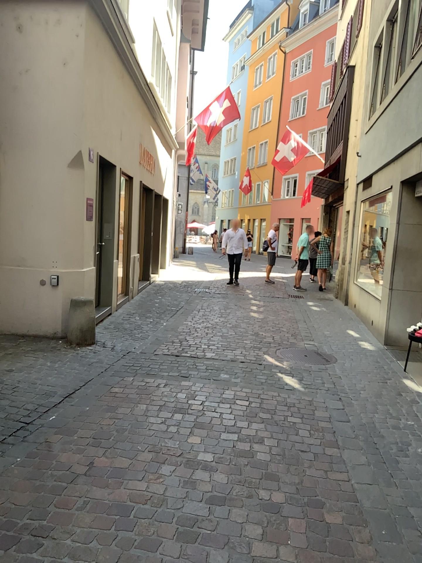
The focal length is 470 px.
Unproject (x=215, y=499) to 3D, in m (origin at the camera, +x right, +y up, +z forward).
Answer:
(0.02, -1.16, 2.49)

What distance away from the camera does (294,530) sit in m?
2.29

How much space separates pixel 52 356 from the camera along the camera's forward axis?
487cm

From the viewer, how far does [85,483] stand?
2549 mm

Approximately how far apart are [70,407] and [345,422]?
214 cm

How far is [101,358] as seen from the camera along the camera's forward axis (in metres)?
4.97

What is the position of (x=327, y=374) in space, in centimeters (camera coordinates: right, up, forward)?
(120, -98, 490)

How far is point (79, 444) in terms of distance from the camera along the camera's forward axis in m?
3.01

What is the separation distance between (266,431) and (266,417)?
0.24 m

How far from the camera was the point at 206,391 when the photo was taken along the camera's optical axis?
4176mm

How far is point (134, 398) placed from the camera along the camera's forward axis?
390 cm

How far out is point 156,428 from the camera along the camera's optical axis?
131 inches

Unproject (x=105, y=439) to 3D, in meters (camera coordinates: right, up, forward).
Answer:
(-0.70, -1.05, 3.10)

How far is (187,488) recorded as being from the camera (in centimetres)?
257

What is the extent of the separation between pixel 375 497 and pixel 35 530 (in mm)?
1807
